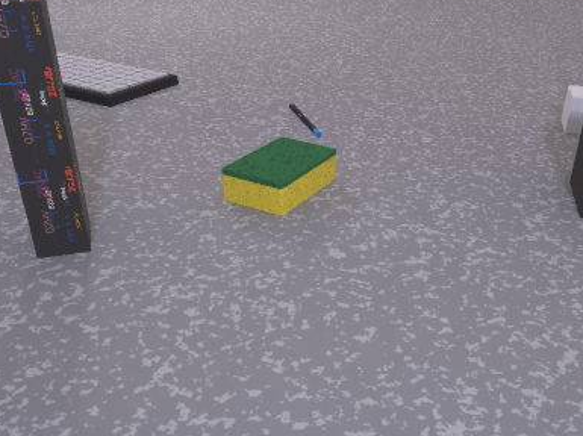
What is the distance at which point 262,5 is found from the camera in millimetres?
1559

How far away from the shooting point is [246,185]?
0.572 meters

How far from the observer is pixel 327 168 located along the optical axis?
0.617m

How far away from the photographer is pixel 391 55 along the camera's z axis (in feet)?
3.685

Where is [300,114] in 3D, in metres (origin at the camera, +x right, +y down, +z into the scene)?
(0.014, -0.128, 0.803)

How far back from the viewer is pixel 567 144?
0.730m

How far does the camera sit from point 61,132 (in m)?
0.470

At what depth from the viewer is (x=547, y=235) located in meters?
0.531

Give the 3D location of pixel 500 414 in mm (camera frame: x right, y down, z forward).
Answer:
(119, 111, 343)

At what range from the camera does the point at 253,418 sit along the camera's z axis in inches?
13.67

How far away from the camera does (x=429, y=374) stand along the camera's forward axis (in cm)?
37.5
